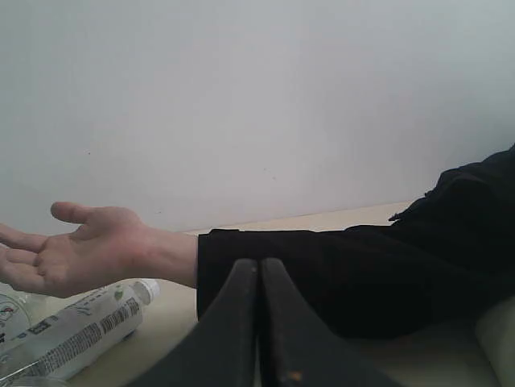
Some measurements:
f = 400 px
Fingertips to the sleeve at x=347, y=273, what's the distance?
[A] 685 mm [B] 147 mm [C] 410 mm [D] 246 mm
D
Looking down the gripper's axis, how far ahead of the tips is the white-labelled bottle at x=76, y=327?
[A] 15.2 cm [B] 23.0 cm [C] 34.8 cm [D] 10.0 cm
B
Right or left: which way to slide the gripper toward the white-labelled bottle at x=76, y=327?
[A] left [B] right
A
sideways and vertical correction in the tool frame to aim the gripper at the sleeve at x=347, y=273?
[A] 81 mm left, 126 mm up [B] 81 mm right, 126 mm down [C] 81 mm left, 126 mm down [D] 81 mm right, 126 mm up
B
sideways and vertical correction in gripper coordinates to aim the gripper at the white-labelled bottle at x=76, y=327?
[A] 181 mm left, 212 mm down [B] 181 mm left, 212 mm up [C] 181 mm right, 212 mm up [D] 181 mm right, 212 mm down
A
